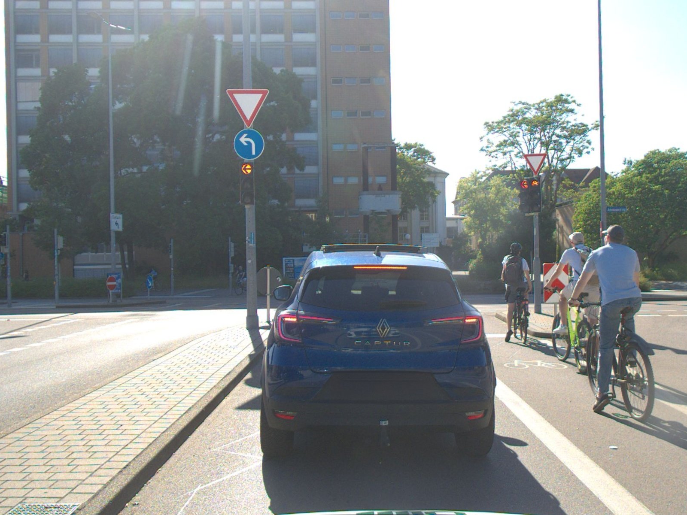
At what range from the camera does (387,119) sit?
79.7 m

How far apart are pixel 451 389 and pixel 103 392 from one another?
4.13 m

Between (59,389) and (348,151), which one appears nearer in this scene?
(59,389)

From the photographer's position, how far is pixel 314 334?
4.93 m

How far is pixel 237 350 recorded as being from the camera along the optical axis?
10.6 meters

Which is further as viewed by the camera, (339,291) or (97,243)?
(97,243)

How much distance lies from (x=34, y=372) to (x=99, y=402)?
3.52 meters

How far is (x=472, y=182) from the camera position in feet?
257

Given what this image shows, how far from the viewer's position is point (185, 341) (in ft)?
42.6

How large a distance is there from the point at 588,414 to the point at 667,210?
3815 cm

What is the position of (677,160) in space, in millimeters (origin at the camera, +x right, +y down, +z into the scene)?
(20570, -5677, 41828)

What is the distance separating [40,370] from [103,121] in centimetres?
4572

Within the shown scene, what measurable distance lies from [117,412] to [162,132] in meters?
48.2

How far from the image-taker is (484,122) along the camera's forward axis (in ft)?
223

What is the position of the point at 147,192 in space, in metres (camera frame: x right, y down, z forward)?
(-13.71, -4.35, 49.21)

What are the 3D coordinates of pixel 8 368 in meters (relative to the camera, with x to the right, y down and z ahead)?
(-4.92, 1.56, 10.43)

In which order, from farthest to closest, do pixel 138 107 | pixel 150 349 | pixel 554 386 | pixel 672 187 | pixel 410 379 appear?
pixel 138 107 → pixel 672 187 → pixel 150 349 → pixel 554 386 → pixel 410 379

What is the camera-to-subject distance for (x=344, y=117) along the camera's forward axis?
79.6 m

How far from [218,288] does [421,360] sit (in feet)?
152

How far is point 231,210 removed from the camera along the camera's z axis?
64076 millimetres

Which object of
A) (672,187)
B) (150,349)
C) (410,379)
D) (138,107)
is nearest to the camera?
(410,379)

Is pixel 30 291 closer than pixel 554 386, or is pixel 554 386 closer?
pixel 554 386

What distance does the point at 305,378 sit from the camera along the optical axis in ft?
15.8
